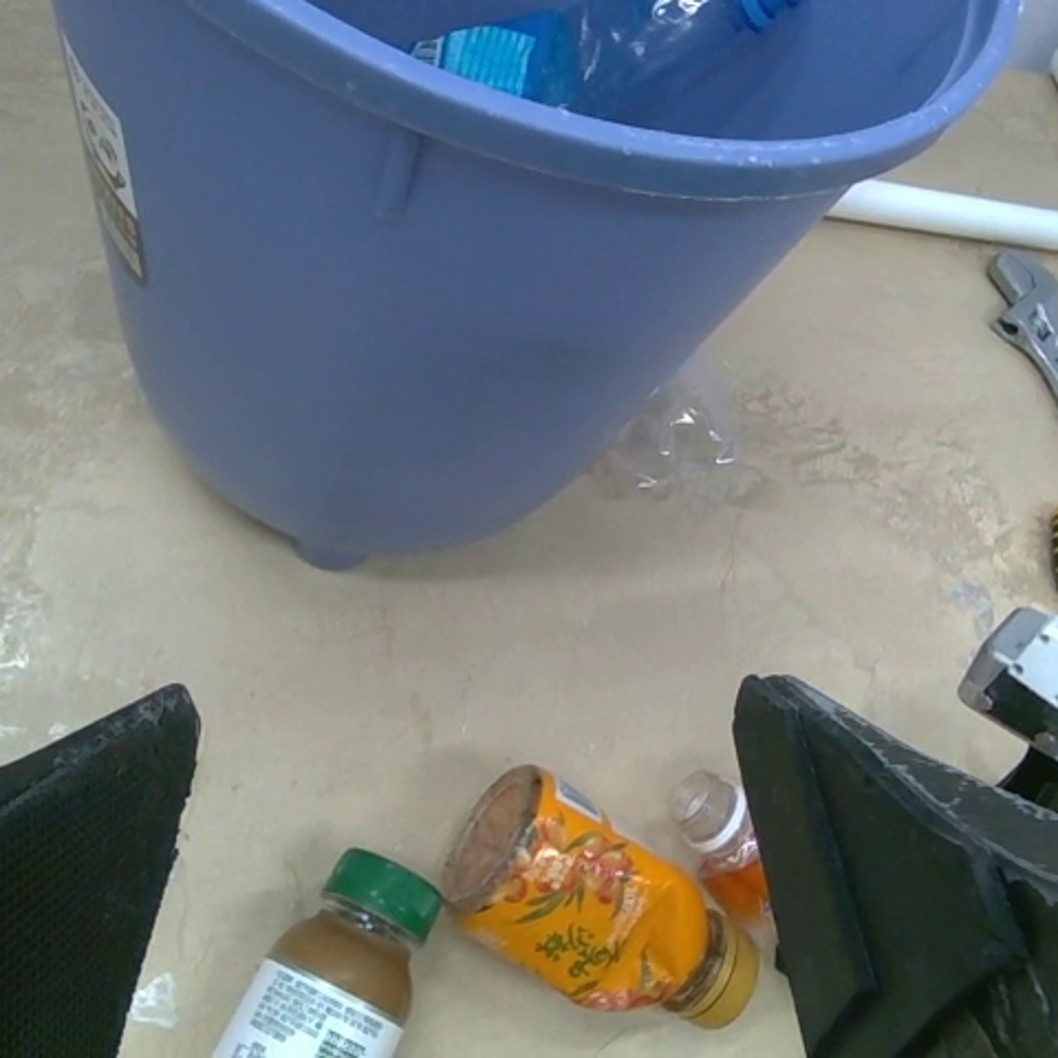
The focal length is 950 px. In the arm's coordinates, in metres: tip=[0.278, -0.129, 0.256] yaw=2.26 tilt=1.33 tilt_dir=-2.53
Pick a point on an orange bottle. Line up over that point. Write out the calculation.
Orange bottle: pixel (602, 893)
Where the gripper would land: (321, 877)
Error right in the picture ≈ 0.091 m
Error up in the picture ≈ -0.008 m
Picture right, in the arm's axes = (cos(yaw), sin(yaw)) = (cos(2.26), sin(2.26)) = (-0.636, 0.772)
Picture up, in the arm's axes = (-sin(yaw), cos(yaw)) = (-0.772, -0.636)
Move = error right × picture right + error up × picture up = 0.091 × (-0.636, 0.772) + (-0.008) × (-0.772, -0.636) = (-0.052, 0.075) m
Goal = tip + move = (0.278, -0.129) + (-0.052, 0.075) = (0.226, -0.054) m
Distance to move = √((-0.052)² + 0.075²) = 0.091 m
Lined up before moving (within 0.02 m)? 0.091 ≥ 0.02, so no
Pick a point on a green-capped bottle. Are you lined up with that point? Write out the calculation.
Green-capped bottle: pixel (322, 981)
Where the gripper would land: (321, 877)
Error right in the picture ≈ 0.001 m
Error up in the picture ≈ -0.035 m
Picture right, in the arm's axes = (cos(yaw), sin(yaw)) = (cos(2.26), sin(2.26)) = (-0.636, 0.772)
Picture up, in the arm's axes = (-sin(yaw), cos(yaw)) = (-0.772, -0.636)
Move = error right × picture right + error up × picture up = 0.001 × (-0.636, 0.772) + (-0.035) × (-0.772, -0.636) = (0.026, 0.023) m
Goal = tip + move = (0.278, -0.129) + (0.026, 0.023) = (0.304, -0.106) m
Distance to move = √(0.026² + 0.023²) = 0.035 m
Lined up (within 0.02 m)? 0.035 ≥ 0.02, so no
